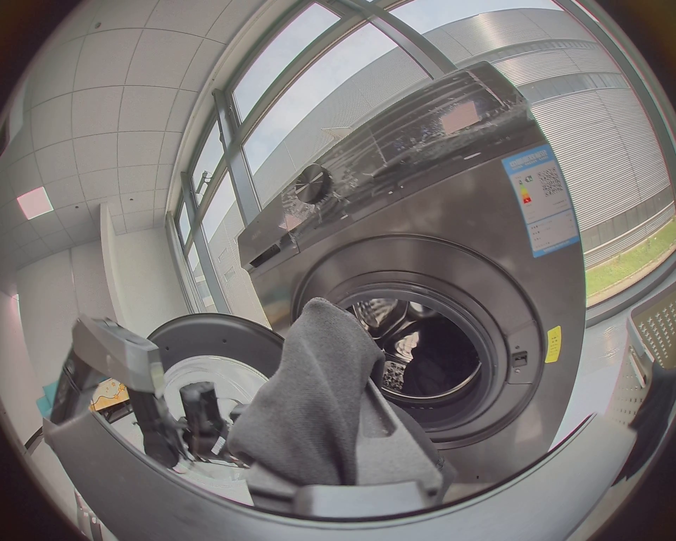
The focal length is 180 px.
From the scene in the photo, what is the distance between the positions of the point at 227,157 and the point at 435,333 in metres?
1.896

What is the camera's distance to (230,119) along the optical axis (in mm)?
1311

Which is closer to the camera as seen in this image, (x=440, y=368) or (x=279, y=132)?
(x=440, y=368)

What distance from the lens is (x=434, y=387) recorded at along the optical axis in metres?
0.387

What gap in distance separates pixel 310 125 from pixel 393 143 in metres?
1.127

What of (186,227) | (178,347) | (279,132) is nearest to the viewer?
(178,347)

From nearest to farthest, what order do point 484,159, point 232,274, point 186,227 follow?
point 484,159 < point 232,274 < point 186,227

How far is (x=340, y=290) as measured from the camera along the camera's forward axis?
296 mm

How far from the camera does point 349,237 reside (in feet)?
0.826

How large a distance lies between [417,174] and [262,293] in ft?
1.278

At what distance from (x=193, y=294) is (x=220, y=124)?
9.299 feet

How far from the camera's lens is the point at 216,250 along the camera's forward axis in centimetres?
209.6

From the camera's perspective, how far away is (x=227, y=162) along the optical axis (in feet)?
4.265

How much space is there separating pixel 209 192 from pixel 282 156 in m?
1.340

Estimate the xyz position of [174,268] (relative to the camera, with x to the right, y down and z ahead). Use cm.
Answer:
(-318.5, -5.2, 280.6)

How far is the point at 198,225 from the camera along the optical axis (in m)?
2.242

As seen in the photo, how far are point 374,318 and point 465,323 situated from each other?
439mm

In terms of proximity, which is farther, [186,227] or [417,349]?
[186,227]

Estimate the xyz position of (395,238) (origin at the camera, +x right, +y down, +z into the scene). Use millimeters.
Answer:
(70, -40, 220)

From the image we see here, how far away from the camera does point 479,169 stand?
0.475 feet

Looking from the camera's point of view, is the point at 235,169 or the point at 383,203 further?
the point at 235,169

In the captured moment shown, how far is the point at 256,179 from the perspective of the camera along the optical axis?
1.341 m

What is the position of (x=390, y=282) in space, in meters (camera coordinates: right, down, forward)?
(0.070, 0.016, 0.243)
